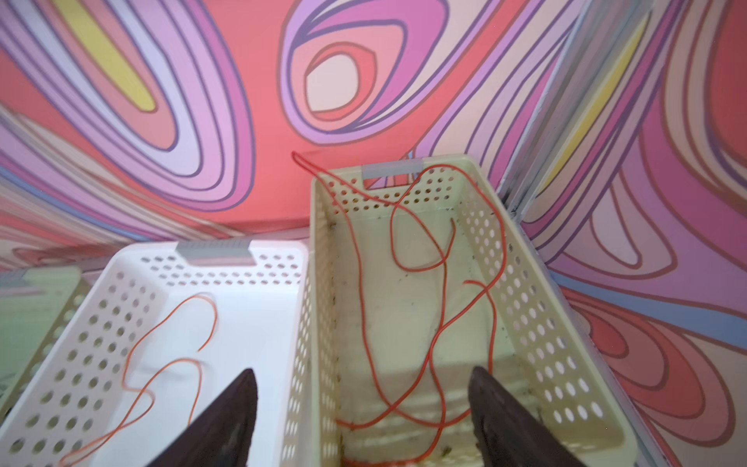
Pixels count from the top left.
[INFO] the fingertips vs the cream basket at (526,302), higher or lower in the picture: lower
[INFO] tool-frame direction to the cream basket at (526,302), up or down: down
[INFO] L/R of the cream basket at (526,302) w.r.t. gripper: right
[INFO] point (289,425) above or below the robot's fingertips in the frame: below
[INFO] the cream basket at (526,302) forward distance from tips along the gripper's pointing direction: 13.4 cm
